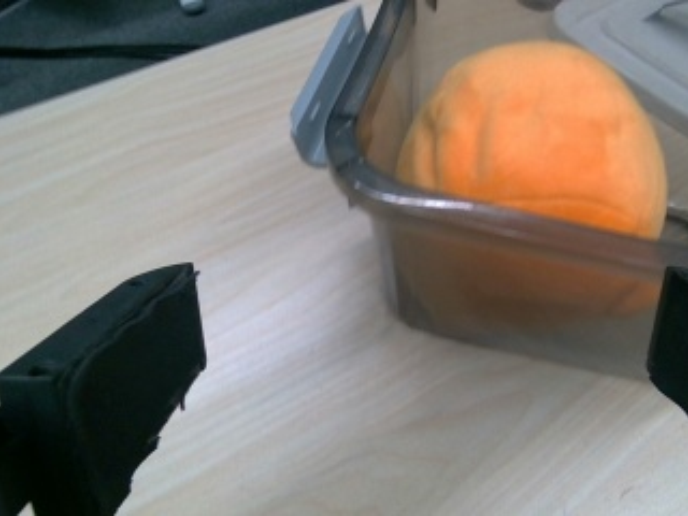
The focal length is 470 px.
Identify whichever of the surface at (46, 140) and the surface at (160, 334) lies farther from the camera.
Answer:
the surface at (46, 140)
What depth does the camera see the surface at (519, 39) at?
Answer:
roughly 15.2 inches
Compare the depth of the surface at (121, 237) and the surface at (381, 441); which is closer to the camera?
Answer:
the surface at (381, 441)
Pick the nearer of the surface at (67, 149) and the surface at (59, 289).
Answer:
the surface at (59, 289)
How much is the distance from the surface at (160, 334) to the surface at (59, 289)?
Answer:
roughly 10.0 inches
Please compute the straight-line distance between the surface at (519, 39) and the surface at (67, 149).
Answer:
roughly 14.4 inches
